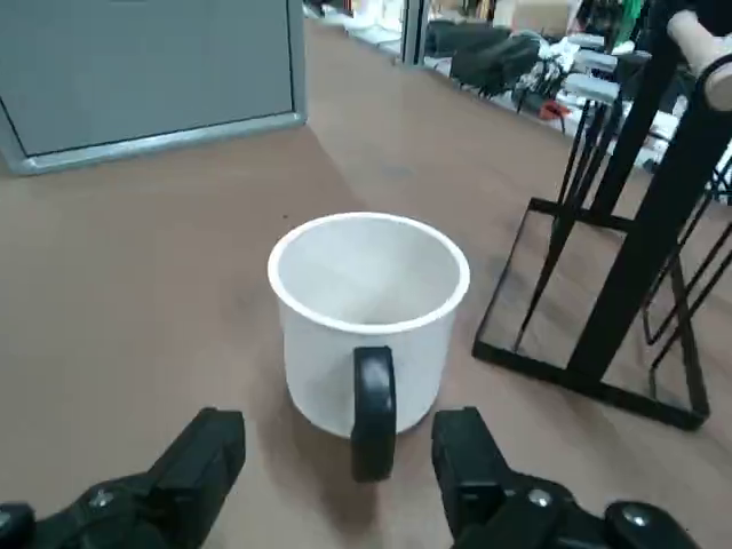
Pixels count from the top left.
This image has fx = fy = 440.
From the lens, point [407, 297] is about 262 millimeters away.
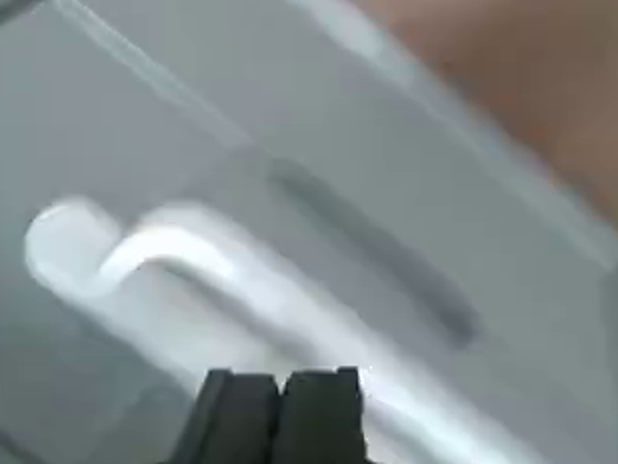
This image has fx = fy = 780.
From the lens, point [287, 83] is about 342 millimeters away.
